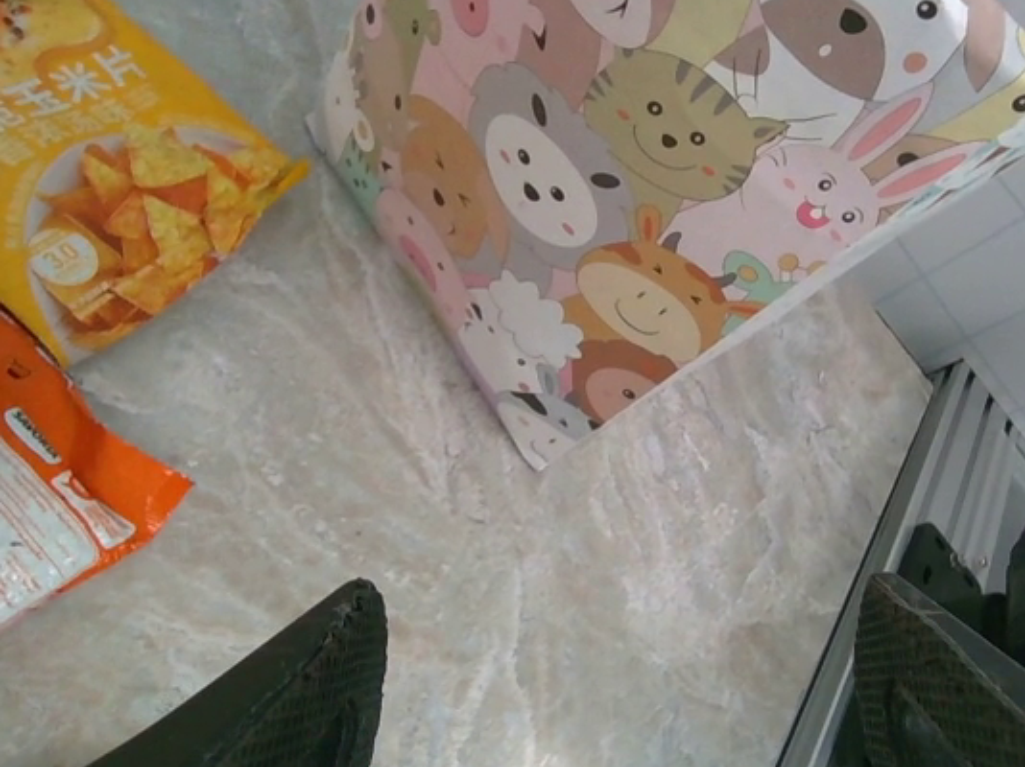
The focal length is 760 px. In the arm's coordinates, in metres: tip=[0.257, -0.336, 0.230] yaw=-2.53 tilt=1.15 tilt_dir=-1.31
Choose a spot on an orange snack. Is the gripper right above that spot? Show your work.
Orange snack: pixel (87, 499)
Going straight down, the gripper lands at: (224, 742)
Error right in the image ≈ -0.061 m
Error up in the image ≈ 0.066 m
Image right, in the arm's axes = (cos(yaw), sin(yaw)) = (cos(-2.53), sin(-2.53)) = (-0.819, -0.574)
Image up, in the arm's axes = (-sin(yaw), cos(yaw)) = (0.574, -0.819)
Move = error right × image right + error up × image up = -0.061 × (-0.819, -0.574) + 0.066 × (0.574, -0.819) = (0.088, -0.019) m
Goal = tip + move = (0.257, -0.336) + (0.088, -0.019) = (0.345, -0.355) m
Distance to move = √(0.088² + (-0.019)²) = 0.090 m
Lined up (within 0.02 m)? 0.090 ≥ 0.02, so no
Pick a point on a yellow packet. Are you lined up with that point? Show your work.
Yellow packet: pixel (139, 181)
Going straight down, the gripper lands at: (224, 742)
Error right in the image ≈ -0.082 m
Error up in the image ≈ 0.186 m
Image right, in the arm's axes = (cos(yaw), sin(yaw)) = (cos(-2.53), sin(-2.53)) = (-0.819, -0.574)
Image up, in the arm's axes = (-sin(yaw), cos(yaw)) = (0.574, -0.819)
Move = error right × image right + error up × image up = -0.082 × (-0.819, -0.574) + 0.186 × (0.574, -0.819) = (0.174, -0.105) m
Goal = tip + move = (0.257, -0.336) + (0.174, -0.105) = (0.431, -0.441) m
Distance to move = √(0.174² + (-0.105)²) = 0.203 m
Lined up (within 0.02 m)? 0.203 ≥ 0.02, so no
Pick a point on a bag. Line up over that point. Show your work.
Bag: pixel (624, 119)
Going straight down, the gripper lands at: (224, 742)
Error right in the image ≈ 0.033 m
Error up in the image ≈ 0.154 m
Image right, in the arm's axes = (cos(yaw), sin(yaw)) = (cos(-2.53), sin(-2.53)) = (-0.819, -0.574)
Image up, in the arm's axes = (-sin(yaw), cos(yaw)) = (0.574, -0.819)
Move = error right × image right + error up × image up = 0.033 × (-0.819, -0.574) + 0.154 × (0.574, -0.819) = (0.061, -0.145) m
Goal = tip + move = (0.257, -0.336) + (0.061, -0.145) = (0.318, -0.481) m
Distance to move = √(0.061² + (-0.145)²) = 0.157 m
Lined up already (within 0.02 m)? 0.157 ≥ 0.02, so no
